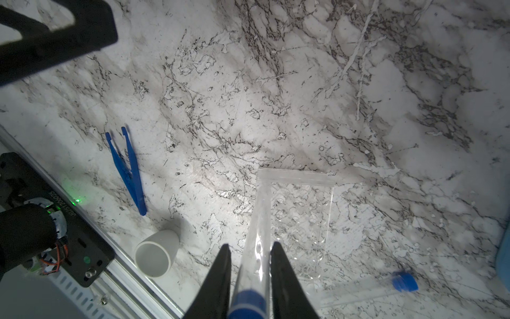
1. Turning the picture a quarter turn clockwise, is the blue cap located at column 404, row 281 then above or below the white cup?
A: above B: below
B
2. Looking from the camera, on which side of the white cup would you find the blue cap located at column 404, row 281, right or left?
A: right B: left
A
